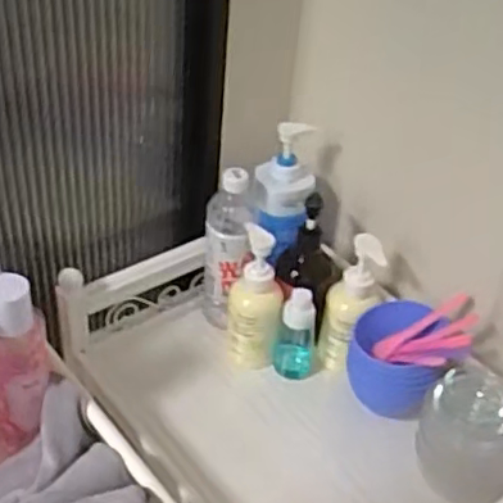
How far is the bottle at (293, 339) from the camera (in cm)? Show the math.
Edge pixels: (294, 288), (293, 379)
True size ~ 10.7 cm
Size in pixels = sqrt((294 - 293)**2 + (379 - 288)**2) = 91 px
Focal length ~ 770 px
Distance = focal length * true size / size in pixels = 770 * 10.7 / 91 = 90.5 cm
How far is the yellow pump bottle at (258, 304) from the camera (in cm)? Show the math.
Edge pixels: (268, 231), (242, 367)
True size ~ 16.0 cm
Size in pixels = sqrt((268 - 242)**2 + (367 - 231)**2) = 138 px
Distance = focal length * true size / size in pixels = 770 * 16.0 / 138 = 89.3 cm
